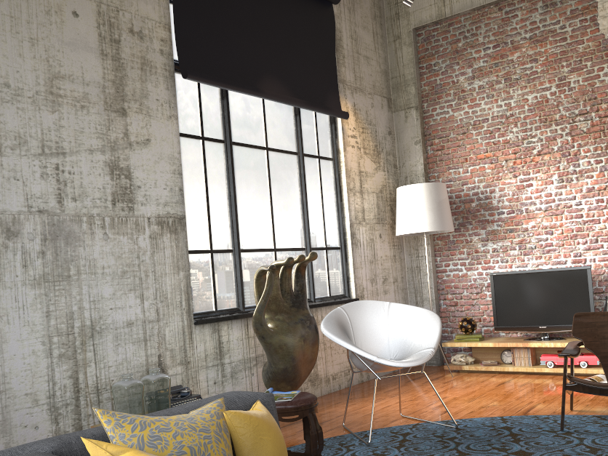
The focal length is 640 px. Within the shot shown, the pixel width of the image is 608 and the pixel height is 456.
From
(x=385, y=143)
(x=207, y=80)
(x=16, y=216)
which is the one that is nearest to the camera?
(x=16, y=216)

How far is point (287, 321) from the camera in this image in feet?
18.3

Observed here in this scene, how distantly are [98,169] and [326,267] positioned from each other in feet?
10.1

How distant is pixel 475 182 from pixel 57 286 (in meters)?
5.28

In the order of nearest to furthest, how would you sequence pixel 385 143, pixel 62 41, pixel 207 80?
pixel 62 41, pixel 207 80, pixel 385 143

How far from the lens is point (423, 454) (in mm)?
4313

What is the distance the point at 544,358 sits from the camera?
687cm

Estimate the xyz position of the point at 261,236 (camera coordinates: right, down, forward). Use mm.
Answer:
(-424, 89, 6426)

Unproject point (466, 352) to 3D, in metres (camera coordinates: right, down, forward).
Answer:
(2.05, 1.57, 8.03)

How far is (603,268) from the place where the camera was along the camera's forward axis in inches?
279

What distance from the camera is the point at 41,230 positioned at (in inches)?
176

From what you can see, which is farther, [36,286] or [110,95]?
[110,95]

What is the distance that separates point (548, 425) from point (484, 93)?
446cm

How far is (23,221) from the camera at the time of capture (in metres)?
4.38

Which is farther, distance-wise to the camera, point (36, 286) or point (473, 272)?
point (473, 272)

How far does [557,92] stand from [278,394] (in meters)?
5.10

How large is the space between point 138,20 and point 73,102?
1.03 metres

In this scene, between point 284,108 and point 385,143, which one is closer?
point 284,108

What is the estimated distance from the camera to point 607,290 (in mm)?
7033

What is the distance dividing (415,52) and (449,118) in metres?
1.00

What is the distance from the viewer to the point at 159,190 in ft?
17.5

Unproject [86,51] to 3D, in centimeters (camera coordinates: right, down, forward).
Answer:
(-164, -133, 494)

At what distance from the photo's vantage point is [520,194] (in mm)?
7659
